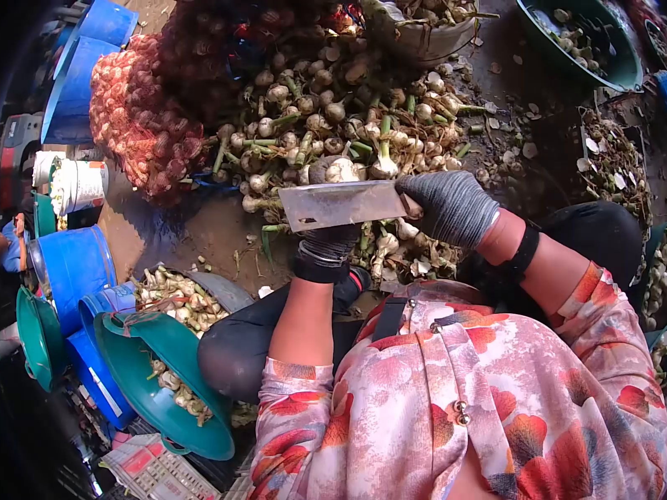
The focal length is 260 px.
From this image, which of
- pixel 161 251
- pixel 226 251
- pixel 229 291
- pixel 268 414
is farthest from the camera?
pixel 161 251

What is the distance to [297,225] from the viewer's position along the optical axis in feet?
0.768

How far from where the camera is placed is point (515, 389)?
5.62 inches

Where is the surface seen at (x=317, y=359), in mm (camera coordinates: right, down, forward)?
(-23, 143, 314)

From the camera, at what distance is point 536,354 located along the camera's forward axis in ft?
0.529

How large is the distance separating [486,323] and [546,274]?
0.303ft

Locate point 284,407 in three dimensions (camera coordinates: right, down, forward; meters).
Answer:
(-0.063, 0.187, 0.262)

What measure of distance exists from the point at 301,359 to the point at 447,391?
0.189 meters

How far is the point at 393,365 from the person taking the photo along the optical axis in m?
0.213

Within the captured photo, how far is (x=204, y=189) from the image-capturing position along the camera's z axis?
76.2 cm

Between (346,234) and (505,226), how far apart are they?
18.8cm

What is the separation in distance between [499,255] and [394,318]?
15.4 cm

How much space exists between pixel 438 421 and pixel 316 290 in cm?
20.8

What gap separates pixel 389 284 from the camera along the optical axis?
67.9cm

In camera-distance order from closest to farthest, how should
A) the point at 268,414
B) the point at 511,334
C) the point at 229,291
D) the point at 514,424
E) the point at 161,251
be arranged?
the point at 514,424, the point at 511,334, the point at 268,414, the point at 229,291, the point at 161,251

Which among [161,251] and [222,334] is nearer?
[222,334]

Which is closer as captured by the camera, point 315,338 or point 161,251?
point 315,338

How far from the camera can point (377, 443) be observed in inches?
5.93

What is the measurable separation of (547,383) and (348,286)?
0.498m

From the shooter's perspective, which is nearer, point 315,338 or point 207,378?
point 315,338

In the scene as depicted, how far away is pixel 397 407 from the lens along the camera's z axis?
6.91 inches

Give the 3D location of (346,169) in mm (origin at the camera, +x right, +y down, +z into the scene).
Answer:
(15, -94, 291)

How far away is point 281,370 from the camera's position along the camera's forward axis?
0.295 m
